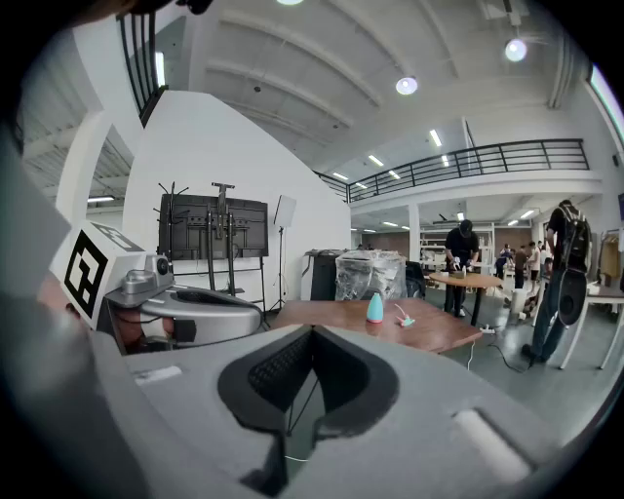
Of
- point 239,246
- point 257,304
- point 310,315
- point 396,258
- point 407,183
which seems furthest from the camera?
point 407,183

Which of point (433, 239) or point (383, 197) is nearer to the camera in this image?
point (433, 239)

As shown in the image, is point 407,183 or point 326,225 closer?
point 326,225

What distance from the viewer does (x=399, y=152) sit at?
4.212 metres

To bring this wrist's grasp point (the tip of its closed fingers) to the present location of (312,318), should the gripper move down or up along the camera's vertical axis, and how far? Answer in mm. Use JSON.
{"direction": "down", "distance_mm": 300}

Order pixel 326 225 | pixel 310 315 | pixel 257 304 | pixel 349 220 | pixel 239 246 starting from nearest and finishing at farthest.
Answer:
pixel 310 315
pixel 239 246
pixel 257 304
pixel 326 225
pixel 349 220

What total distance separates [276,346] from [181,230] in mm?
1628

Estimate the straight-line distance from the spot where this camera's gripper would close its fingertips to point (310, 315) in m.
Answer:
0.720

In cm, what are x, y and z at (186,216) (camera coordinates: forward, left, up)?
(112.9, 121.4, 32.4)

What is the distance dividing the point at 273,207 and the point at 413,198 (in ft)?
12.080

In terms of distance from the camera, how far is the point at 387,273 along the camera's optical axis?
3.627 feet

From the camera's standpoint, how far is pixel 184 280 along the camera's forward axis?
1228 mm

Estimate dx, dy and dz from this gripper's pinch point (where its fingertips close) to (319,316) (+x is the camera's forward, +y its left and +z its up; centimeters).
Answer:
(64.3, -3.5, -29.8)

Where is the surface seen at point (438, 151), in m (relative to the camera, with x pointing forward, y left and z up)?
(3.169, -3.772, 3.021)

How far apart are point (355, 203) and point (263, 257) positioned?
4.173 metres

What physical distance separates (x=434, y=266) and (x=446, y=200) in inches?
68.28

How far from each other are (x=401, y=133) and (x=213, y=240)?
537.3 cm

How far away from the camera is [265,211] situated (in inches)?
68.45

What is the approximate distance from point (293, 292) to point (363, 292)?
1303 mm

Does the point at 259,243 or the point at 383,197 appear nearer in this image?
the point at 259,243

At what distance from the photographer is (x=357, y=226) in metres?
6.074

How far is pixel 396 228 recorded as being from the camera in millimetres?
5645

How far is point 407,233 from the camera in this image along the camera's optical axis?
17.623ft

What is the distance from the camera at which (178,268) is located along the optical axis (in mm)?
1193

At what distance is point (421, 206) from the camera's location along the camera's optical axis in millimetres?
3466

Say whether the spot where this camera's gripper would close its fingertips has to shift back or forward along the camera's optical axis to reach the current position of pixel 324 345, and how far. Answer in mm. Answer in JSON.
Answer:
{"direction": "back", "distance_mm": 21}

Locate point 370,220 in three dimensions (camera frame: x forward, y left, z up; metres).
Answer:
(5.529, -2.238, 1.183)
